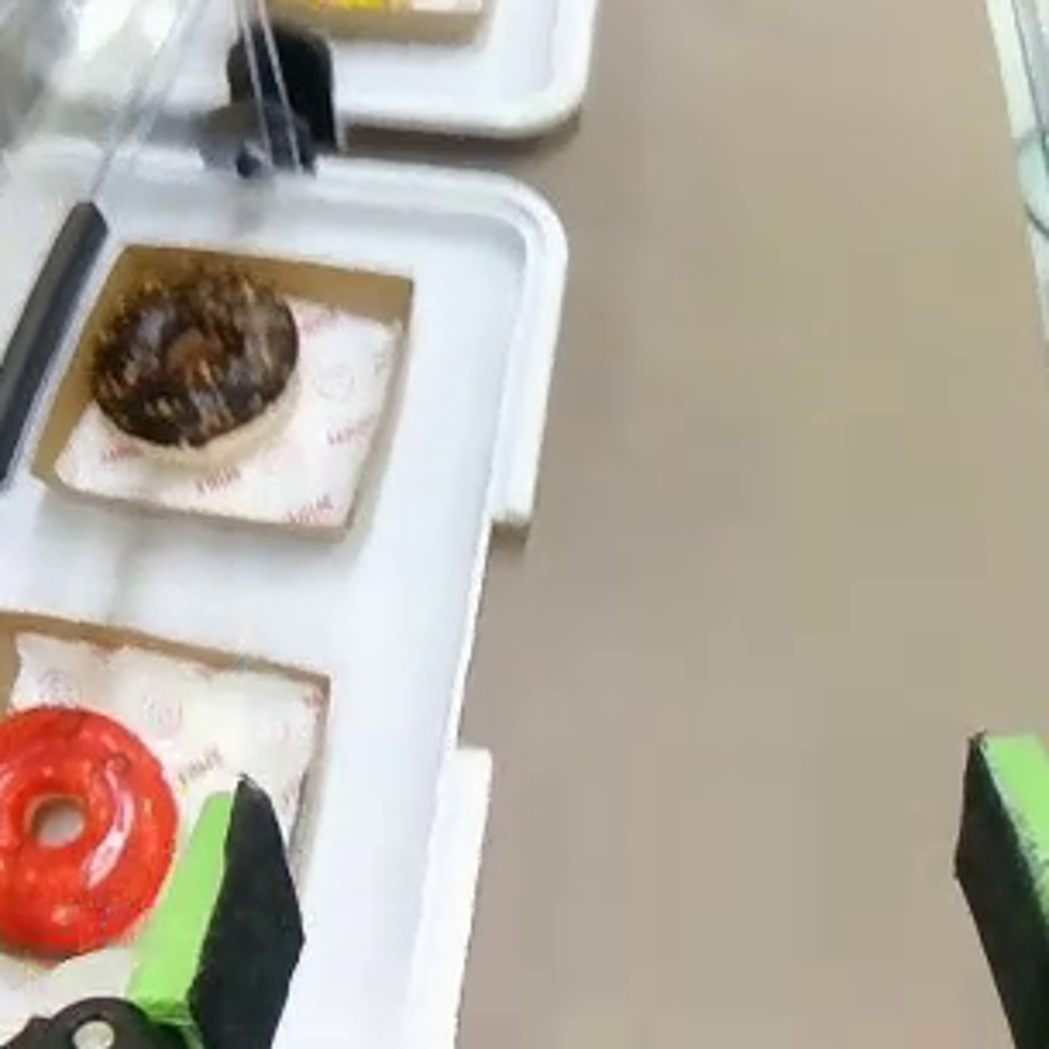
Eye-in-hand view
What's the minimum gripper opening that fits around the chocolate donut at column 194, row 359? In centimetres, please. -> 9.0 cm
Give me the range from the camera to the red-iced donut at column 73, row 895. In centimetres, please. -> 39.8 cm
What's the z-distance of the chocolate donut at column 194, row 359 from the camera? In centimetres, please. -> 52.2 cm
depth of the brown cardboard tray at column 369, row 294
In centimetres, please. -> 55.3 cm
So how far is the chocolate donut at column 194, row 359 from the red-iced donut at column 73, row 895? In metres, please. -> 0.230 m
